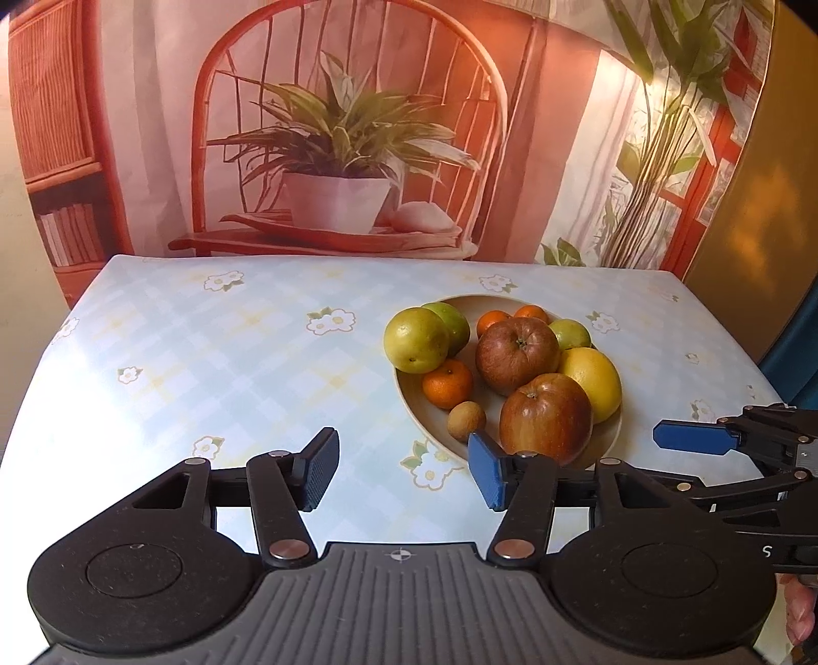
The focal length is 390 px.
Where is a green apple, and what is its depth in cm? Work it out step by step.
Position in the image: (415, 335)
Edges: (383, 340), (449, 340)
Span in pixels = 449 - 383 = 66 px
True span ≈ 4.5 cm
Depth = focal length × true span / span in pixels = 390 × 4.5 / 66 = 26.6 cm
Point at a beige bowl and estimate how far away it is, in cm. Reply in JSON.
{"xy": [430, 419], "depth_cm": 26.9}
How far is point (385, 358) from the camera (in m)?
0.323
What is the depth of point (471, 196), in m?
0.501
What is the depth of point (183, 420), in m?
0.252
